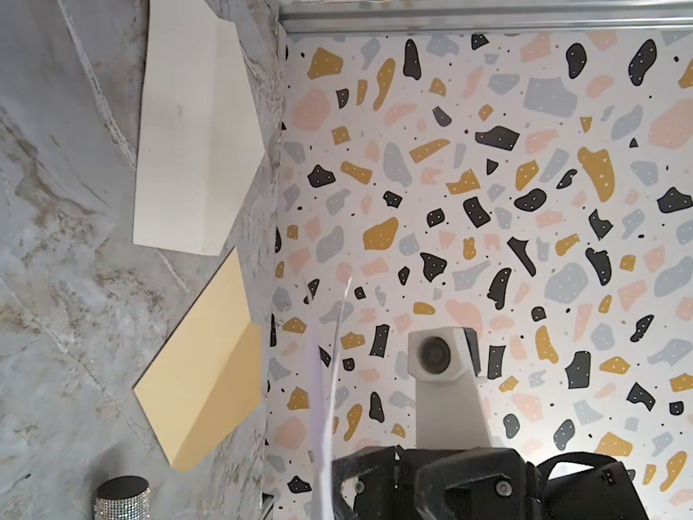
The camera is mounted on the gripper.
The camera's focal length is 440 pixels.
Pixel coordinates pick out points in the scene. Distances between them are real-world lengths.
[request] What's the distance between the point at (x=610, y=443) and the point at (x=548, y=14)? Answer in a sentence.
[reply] The distance separating the point at (x=610, y=443) and the point at (x=548, y=14) is roughly 58 cm.
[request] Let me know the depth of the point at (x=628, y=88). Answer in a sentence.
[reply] In this image, the depth of the point at (x=628, y=88) is roughly 64 cm.
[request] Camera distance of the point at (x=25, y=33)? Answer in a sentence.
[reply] The z-distance from the camera to the point at (x=25, y=33) is 26 cm.
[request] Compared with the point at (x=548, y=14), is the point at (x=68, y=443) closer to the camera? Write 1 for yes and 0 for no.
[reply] 1
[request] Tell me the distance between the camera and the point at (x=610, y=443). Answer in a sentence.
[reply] The depth at the point at (x=610, y=443) is 66 cm.
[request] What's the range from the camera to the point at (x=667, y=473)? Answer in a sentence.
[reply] The depth at the point at (x=667, y=473) is 65 cm.
